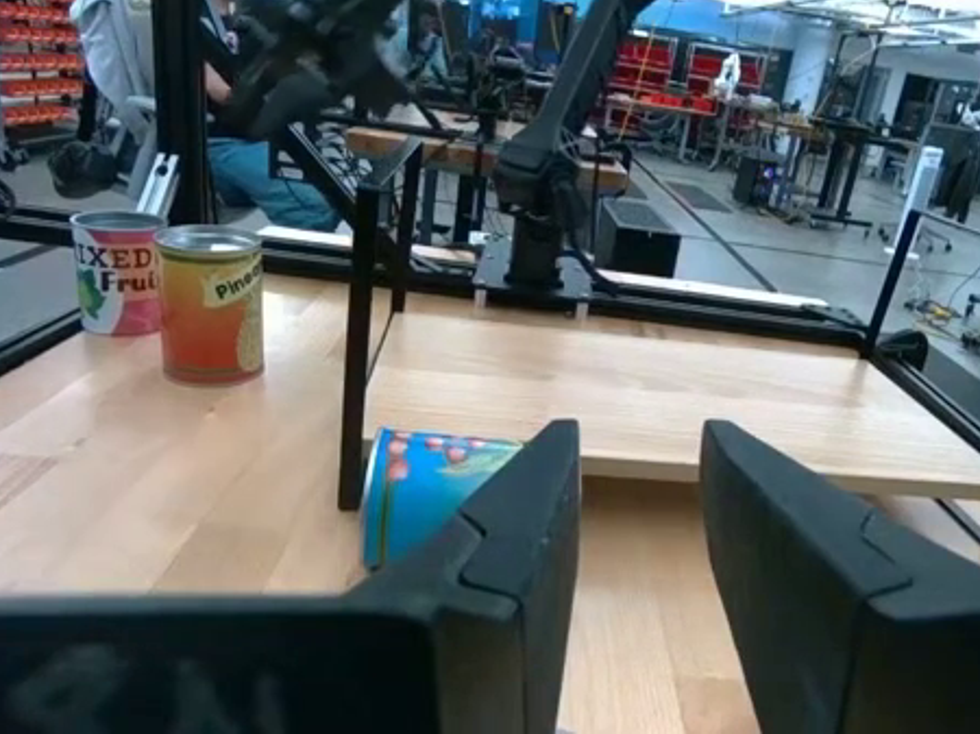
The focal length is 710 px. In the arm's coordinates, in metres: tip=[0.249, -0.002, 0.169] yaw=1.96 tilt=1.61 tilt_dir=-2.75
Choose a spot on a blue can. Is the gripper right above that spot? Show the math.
Blue can: pixel (430, 465)
Going straight down, the gripper lands: below the image
Gap right in the image ≈ -0.066 m
Gap up in the image ≈ 0.199 m
Image right, in the arm's axes = (cos(yaw), sin(yaw)) = (cos(1.96), sin(1.96)) = (-0.379, 0.925)
Image up, in the arm's axes = (-sin(yaw), cos(yaw)) = (-0.925, -0.379)
Move = gap right × image right + gap up × image up = -0.066 × (-0.379, 0.925) + 0.199 × (-0.925, -0.379) = (-0.159, -0.136) m
Goal = tip + move = (0.249, -0.002) + (-0.159, -0.136) = (0.090, -0.138) m
Distance to move = √((-0.159)² + (-0.136)²) = 0.209 m
Lined up (within 0.02 m)? 0.209 ≥ 0.02, so no
